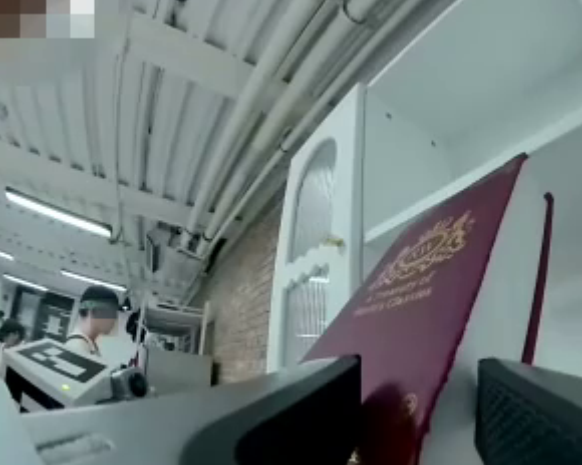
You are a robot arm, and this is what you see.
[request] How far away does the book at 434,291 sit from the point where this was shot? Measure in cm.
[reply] 11.8 cm
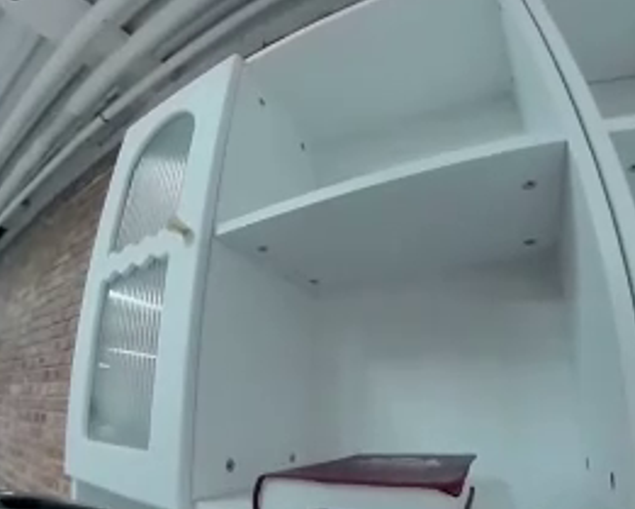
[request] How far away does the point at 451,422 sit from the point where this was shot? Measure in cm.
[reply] 43.0 cm
